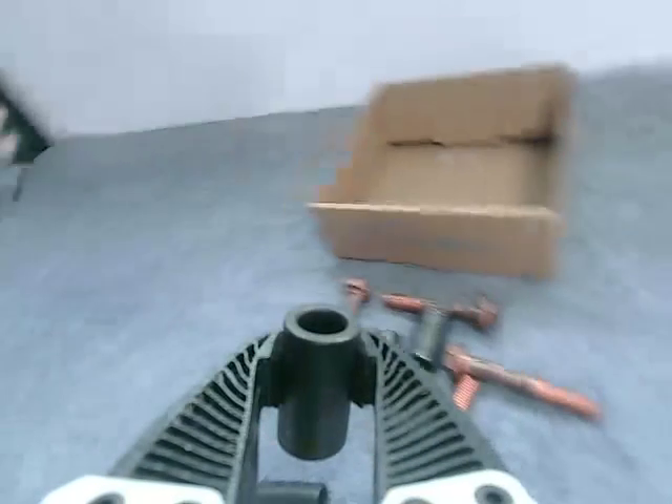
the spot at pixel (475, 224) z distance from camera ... 0.271 m
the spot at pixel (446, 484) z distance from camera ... 0.074 m
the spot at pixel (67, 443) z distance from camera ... 0.303 m
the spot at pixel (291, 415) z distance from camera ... 0.121 m
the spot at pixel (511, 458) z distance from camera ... 0.223 m
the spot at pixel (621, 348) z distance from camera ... 0.244 m
